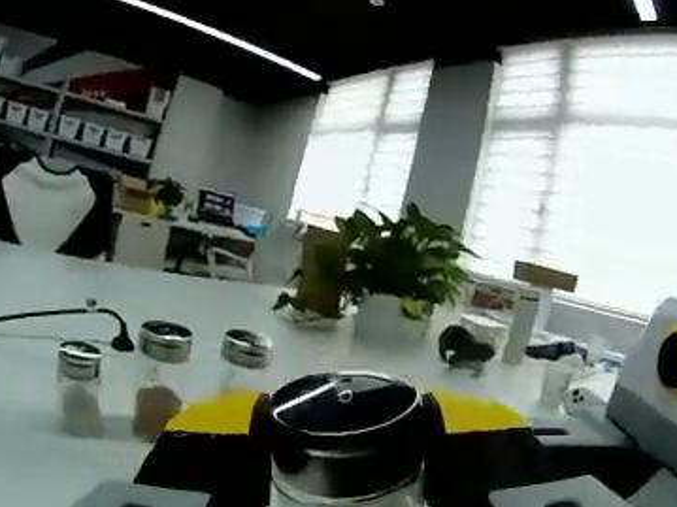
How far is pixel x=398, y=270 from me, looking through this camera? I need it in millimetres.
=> Maybe 943 mm.
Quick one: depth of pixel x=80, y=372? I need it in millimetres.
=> About 289 mm.
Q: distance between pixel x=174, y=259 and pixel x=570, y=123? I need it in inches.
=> About 130.3 in apart.
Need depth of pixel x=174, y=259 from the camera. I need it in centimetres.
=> 333.6 cm or so.
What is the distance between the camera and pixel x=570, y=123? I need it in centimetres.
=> 213.4 cm, roughly.
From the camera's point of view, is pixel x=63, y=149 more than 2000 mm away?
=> Yes.
